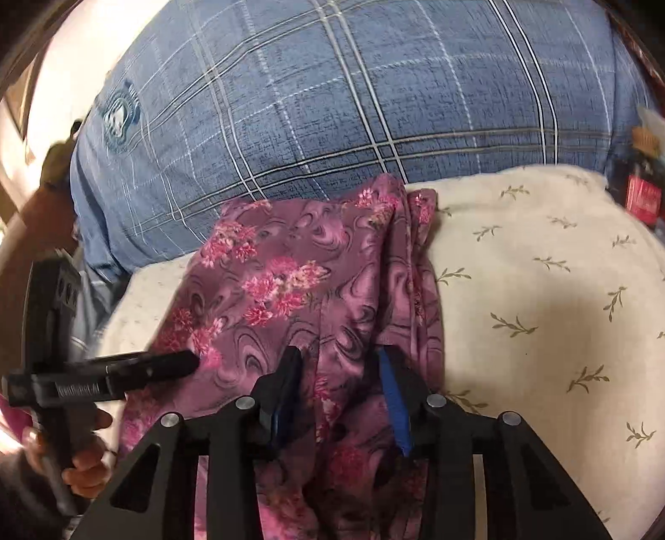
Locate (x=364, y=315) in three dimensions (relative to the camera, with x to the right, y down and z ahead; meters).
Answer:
(0.014, 0.020, 0.114)

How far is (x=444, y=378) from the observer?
0.10 metres

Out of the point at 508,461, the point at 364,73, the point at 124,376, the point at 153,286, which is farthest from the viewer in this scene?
the point at 153,286

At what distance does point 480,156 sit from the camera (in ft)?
0.54

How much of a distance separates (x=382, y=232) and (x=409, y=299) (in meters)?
0.04

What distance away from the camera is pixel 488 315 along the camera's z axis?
0.358ft

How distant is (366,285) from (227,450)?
0.09 m

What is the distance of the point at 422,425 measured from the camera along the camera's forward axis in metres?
0.07

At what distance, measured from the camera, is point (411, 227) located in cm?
15.5

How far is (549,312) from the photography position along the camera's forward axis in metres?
0.09

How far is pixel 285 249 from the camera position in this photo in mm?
178

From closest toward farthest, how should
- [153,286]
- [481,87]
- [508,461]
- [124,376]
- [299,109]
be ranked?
[508,461] < [124,376] < [481,87] < [299,109] < [153,286]

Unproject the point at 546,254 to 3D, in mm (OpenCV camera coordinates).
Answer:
(121, -11, 111)

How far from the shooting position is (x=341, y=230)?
0.549 ft

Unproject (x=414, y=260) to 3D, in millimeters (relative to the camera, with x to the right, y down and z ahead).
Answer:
(45, -5, 140)

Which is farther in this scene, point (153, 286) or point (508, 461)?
point (153, 286)

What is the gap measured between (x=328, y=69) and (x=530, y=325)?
8.80 inches

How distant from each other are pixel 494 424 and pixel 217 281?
20.0cm

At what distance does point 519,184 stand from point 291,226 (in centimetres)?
17.8

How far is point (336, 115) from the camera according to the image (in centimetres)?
18.8

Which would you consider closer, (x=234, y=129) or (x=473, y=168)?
(x=473, y=168)

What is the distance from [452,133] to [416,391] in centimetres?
17.8

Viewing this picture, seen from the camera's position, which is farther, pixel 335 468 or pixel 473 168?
pixel 473 168
